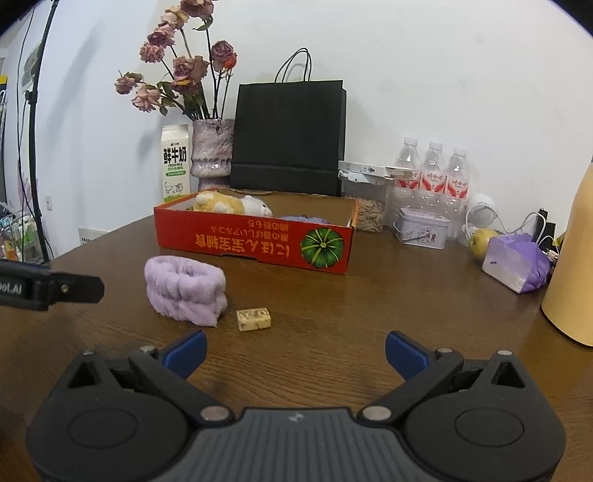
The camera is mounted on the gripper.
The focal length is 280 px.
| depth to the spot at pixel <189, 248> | 426 millimetres |
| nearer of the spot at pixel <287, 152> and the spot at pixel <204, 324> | The spot at pixel <204, 324> |
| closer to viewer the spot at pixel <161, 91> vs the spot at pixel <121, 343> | The spot at pixel <121, 343> |
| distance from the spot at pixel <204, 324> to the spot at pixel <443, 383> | 231 millimetres |
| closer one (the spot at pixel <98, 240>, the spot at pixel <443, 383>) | The spot at pixel <443, 383> |
